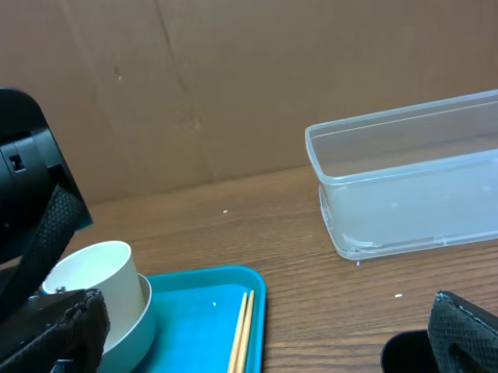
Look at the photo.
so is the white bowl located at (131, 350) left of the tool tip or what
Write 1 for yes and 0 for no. 1
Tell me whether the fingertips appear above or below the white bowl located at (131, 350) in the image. Above.
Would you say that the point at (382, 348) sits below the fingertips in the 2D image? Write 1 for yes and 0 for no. 1.
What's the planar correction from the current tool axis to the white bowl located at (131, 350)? Left: 4.6 inches, down: 7.1 inches.
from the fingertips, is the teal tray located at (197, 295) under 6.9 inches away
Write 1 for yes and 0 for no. 0
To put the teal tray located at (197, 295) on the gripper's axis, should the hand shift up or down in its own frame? Down.
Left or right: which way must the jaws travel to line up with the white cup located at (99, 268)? Left.
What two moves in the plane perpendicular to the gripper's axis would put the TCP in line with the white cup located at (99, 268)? Left: 6.1 inches, down: 5.1 inches.
